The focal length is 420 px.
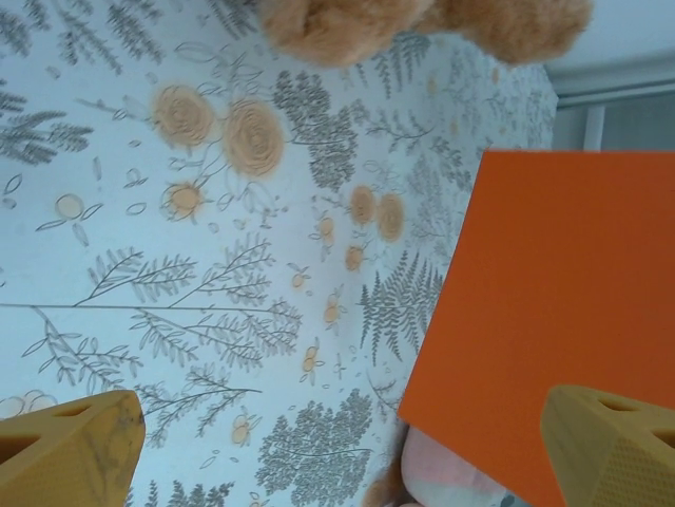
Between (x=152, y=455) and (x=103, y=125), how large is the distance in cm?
15.0

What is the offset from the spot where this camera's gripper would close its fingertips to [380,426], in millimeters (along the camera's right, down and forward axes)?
(38, 112, 259)

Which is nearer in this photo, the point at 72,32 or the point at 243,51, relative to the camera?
the point at 72,32

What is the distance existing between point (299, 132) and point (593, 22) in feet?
1.905

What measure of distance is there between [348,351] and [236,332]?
0.107 m

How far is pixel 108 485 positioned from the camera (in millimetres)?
81

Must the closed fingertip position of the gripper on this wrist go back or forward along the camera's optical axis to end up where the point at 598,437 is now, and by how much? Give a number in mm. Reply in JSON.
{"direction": "back", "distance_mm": 19}

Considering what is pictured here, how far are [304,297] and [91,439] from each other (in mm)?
191

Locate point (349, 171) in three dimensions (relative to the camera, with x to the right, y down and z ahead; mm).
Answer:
(12, -57, 290)

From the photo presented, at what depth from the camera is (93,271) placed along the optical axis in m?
0.167

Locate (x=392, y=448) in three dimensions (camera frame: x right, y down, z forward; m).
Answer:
(0.054, 0.175, 0.373)

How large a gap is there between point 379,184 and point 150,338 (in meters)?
0.199

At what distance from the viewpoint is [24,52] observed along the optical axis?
14.4 cm

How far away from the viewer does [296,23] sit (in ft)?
0.561

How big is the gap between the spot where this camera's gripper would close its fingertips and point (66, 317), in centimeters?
12.7

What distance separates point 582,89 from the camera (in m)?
0.726

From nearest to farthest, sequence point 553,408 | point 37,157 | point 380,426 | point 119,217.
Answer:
point 553,408
point 37,157
point 119,217
point 380,426

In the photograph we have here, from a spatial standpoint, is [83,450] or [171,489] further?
[171,489]

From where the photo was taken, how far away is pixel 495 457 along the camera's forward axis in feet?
0.775

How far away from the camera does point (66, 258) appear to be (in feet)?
0.524

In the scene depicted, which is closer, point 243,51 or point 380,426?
point 243,51

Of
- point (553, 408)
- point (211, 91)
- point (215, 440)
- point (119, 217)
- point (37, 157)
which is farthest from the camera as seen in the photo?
point (215, 440)

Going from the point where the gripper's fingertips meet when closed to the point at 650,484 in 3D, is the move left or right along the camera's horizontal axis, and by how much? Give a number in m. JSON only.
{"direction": "right", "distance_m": 0.047}

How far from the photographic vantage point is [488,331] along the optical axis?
253 mm

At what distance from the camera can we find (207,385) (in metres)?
0.214

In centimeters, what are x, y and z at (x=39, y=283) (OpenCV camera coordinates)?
(-10.9, 1.1, 15.3)

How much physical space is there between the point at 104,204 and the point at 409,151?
25.0 cm
